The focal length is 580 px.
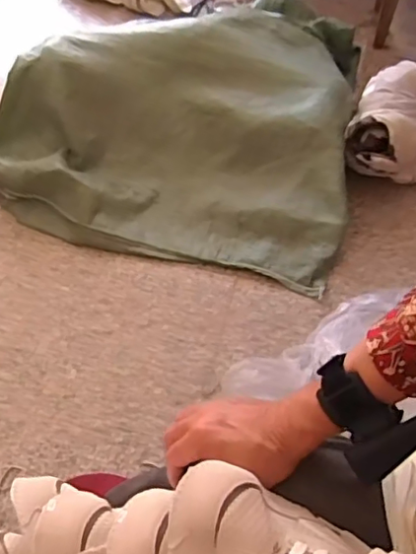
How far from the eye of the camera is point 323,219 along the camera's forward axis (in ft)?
3.775

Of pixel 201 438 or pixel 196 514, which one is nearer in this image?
pixel 196 514

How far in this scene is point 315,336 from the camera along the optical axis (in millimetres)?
1023

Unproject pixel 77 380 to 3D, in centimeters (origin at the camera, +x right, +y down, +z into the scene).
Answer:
(-23.2, 18.3, 100.7)

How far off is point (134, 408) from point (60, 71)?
2.360ft

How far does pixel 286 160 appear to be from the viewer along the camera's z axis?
1210 millimetres

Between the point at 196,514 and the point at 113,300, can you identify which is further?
the point at 113,300

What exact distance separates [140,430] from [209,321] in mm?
243

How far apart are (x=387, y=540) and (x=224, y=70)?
3.381ft

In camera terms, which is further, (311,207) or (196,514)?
(311,207)

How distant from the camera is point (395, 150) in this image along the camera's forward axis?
1172 mm

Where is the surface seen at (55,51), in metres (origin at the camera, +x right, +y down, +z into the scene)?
(-0.320, -0.472, 1.224)

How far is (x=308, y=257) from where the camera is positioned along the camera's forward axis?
1.133 meters

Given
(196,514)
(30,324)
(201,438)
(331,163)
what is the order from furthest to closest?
(331,163) > (30,324) > (201,438) > (196,514)

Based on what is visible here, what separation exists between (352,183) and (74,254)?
625mm

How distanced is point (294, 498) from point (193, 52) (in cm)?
102.9

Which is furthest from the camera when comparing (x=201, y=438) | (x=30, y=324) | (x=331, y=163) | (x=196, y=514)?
(x=331, y=163)

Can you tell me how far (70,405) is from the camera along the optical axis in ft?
3.207

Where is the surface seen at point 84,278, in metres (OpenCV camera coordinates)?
(-0.246, 0.003, 1.139)

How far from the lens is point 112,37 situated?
1.252 metres

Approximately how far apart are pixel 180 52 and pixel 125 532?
3.539 feet

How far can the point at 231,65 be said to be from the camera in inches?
48.66

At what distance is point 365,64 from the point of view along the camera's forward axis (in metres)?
1.551
